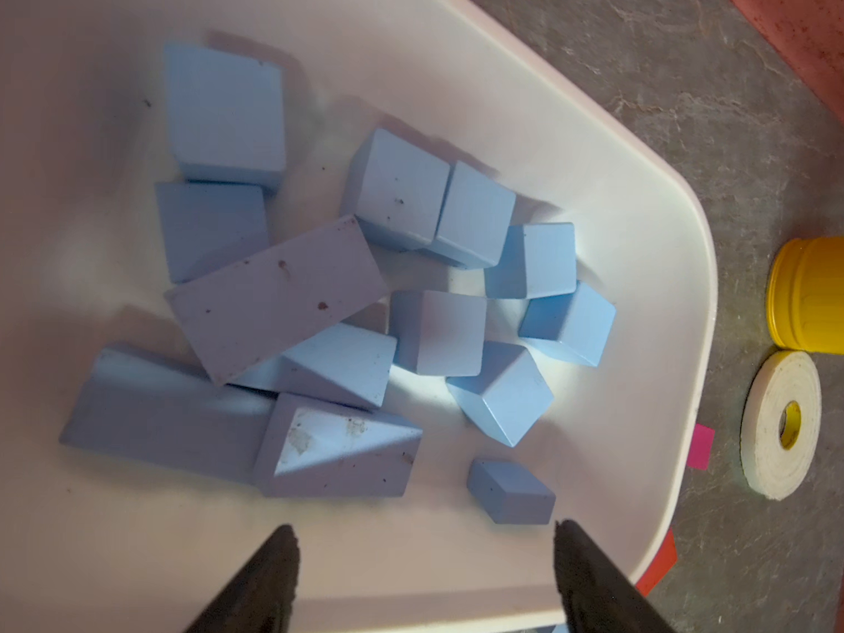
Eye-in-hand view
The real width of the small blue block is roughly 2.7 cm.
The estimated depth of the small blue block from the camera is 16.4 cm.
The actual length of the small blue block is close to 4.0 cm.
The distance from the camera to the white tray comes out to 16.5 cm.
